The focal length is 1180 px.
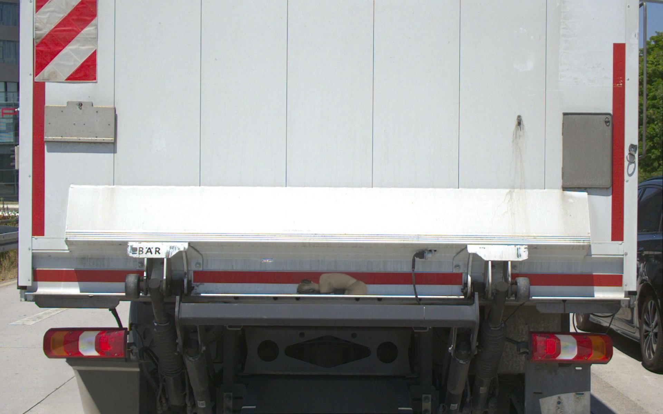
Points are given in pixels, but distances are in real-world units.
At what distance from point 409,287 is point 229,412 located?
0.99 metres

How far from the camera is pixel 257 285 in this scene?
478cm

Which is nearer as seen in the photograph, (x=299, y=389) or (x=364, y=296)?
(x=364, y=296)

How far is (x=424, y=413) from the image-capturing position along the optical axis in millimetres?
5092

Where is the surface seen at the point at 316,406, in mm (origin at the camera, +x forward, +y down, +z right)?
(5378, 919, -56)

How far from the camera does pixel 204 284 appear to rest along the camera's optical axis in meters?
4.79

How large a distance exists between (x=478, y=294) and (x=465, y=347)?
2077 mm

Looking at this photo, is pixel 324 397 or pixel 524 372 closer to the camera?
pixel 324 397

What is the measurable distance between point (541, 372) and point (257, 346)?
5.22 feet

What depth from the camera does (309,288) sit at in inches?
197

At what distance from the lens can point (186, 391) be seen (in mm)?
5266

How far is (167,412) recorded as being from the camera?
505 cm

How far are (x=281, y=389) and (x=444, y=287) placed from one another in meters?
1.07

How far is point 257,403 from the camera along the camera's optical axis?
5.12 metres

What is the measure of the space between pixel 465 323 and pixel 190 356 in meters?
1.66

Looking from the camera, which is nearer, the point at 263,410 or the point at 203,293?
the point at 203,293

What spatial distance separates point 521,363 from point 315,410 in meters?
1.00

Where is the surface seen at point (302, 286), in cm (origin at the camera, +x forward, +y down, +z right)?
(479, 34, -11)

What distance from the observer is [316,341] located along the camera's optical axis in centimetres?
531

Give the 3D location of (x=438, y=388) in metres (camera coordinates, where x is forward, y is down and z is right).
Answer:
(5.36, 0.84, 0.49)

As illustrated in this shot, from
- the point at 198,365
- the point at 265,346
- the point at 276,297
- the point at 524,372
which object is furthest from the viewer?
the point at 198,365

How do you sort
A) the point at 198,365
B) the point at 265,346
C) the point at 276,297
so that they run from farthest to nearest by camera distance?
the point at 198,365 → the point at 265,346 → the point at 276,297

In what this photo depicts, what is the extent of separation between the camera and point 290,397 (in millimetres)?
5291
